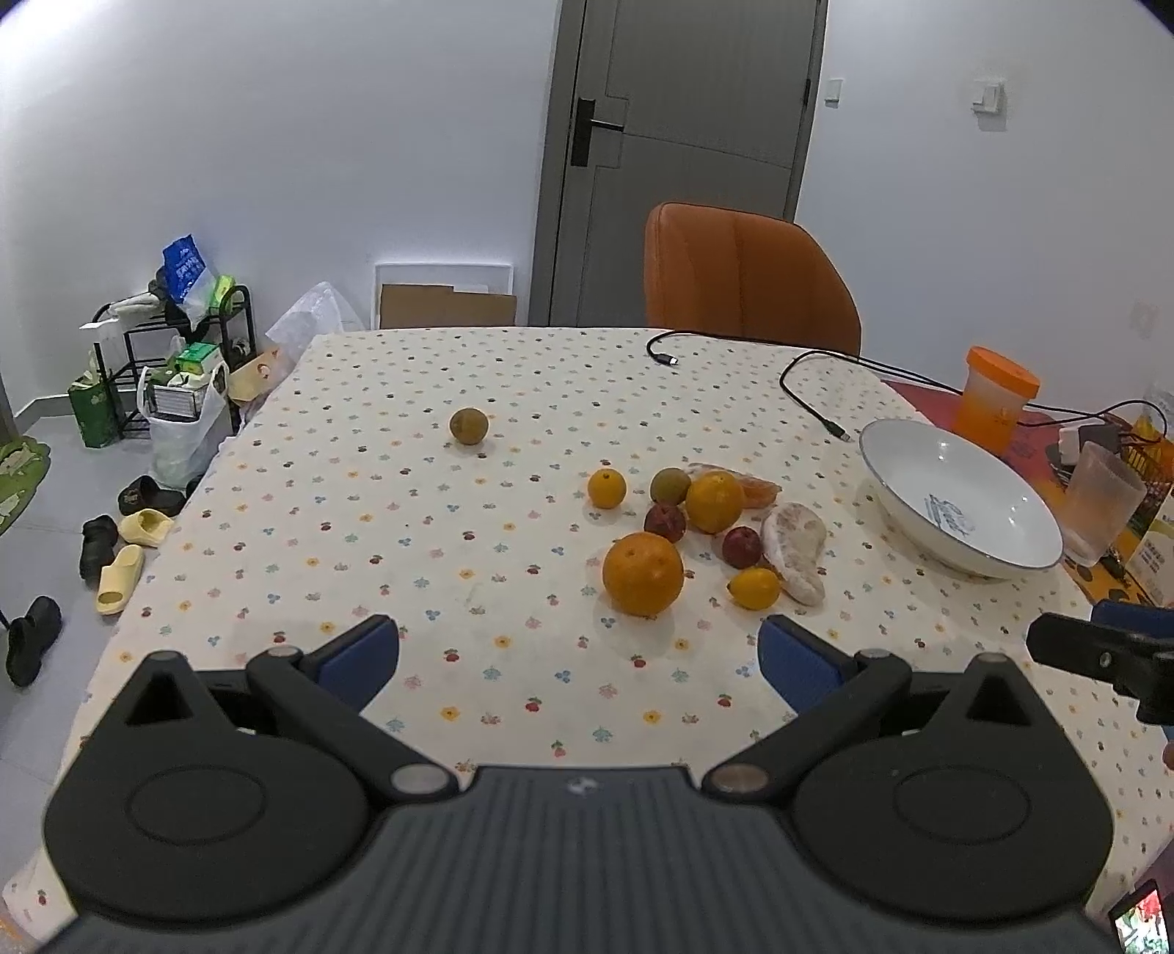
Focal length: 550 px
If someone viewed this photo upside down, would the small orange fruit at pixel <642, 564> look lower than the orange-lidded jar to them? Answer: No.
If depth keying removed only the more distant of the small orange fruit at pixel <642, 564> and the orange-lidded jar, would the orange-lidded jar disappear from the picture? Answer: Yes.
If the left half of the photo were blacked out, could you still see the orange-lidded jar? Answer: Yes.
Going from the top of the image toward the bottom, which do you get to later: the small orange fruit at pixel <642, 564> or the orange-lidded jar? Answer: The small orange fruit.
On which side should I place a label so it sits over the orange-lidded jar, left or right? Answer: Right.
